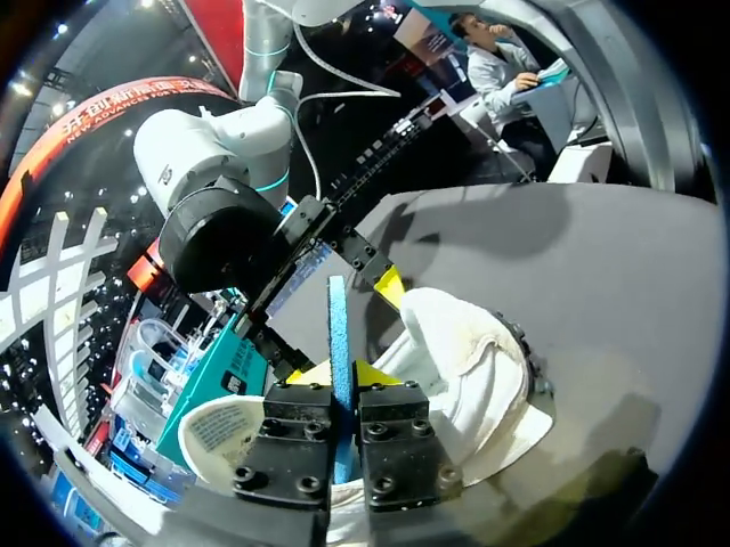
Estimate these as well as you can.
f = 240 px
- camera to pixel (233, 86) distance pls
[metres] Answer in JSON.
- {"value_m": 3.317}
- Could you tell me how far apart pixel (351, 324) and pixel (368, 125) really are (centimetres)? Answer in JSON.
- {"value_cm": 246.7}
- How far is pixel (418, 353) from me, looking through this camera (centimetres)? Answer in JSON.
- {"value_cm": 13.3}
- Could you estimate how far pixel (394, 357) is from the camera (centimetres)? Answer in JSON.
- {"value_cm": 13.8}
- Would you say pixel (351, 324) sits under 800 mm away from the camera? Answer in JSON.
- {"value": true}
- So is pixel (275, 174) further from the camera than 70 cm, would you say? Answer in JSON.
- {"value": false}
